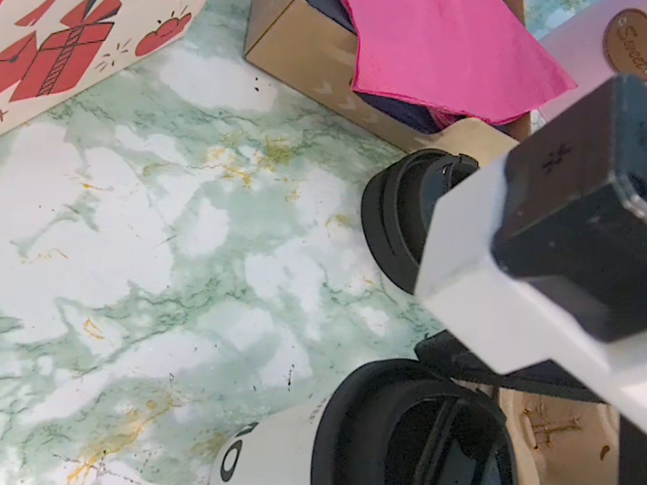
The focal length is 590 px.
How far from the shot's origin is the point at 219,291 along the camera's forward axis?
322 millimetres

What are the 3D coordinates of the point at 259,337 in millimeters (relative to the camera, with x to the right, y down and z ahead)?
(-38, 50, 329)

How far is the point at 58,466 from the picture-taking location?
0.782 ft

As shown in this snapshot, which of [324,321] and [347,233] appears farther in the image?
[347,233]

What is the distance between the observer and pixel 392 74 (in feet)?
1.249

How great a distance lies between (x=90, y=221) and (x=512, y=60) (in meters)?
0.346

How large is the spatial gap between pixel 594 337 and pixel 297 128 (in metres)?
0.302

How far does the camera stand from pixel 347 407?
0.689ft

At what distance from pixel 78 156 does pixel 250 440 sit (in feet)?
0.535

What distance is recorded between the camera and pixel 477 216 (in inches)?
4.82

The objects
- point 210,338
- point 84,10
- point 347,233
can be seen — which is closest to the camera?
point 84,10

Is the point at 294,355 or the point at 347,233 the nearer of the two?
the point at 294,355

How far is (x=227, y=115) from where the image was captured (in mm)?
367

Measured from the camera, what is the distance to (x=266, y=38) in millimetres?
374

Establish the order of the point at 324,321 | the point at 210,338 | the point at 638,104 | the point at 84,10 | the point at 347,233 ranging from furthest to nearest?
the point at 347,233 > the point at 324,321 > the point at 210,338 > the point at 84,10 > the point at 638,104

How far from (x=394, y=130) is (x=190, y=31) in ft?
0.513

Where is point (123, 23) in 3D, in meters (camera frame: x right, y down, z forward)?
(-0.100, -0.101, 0.281)

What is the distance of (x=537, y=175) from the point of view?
0.114 meters

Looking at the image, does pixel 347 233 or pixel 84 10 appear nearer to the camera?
pixel 84 10

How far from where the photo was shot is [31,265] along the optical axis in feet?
0.848

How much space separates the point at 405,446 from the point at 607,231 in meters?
0.123

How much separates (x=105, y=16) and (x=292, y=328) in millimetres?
187

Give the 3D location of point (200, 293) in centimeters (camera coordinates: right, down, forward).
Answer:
(-6.8, 2.6, 31.4)
